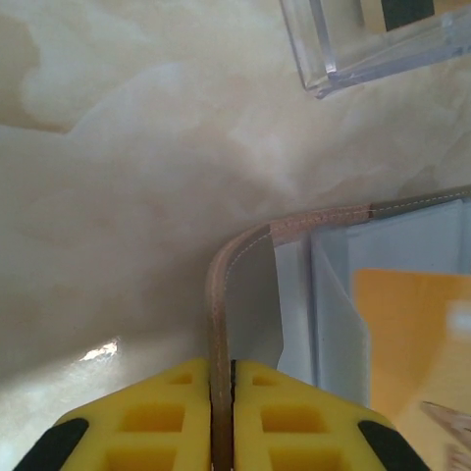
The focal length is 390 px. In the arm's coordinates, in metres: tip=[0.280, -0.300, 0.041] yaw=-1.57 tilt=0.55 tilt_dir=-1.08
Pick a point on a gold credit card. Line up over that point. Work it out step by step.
Gold credit card: pixel (456, 338)
Where the gripper would land: (181, 335)
Gap right in the image ≈ 0.048 m
Gap up in the image ≈ 0.011 m
Image right, in the arm's axes = (cos(yaw), sin(yaw)) = (cos(-1.57), sin(-1.57)) = (0.001, -1.000)
Image up, in the arm's axes = (-sin(yaw), cos(yaw)) = (1.000, 0.001)
Move = gap right × image right + gap up × image up = 0.048 × (0.001, -1.000) + 0.011 × (1.000, 0.001) = (0.011, -0.048) m
Goal = tip + move = (0.280, -0.300) + (0.011, -0.048) = (0.291, -0.348) m
Length of the move = √(0.011² + (-0.048)²) = 0.049 m
Lined up before the move (within 0.02 m)? 0.049 ≥ 0.02, so no
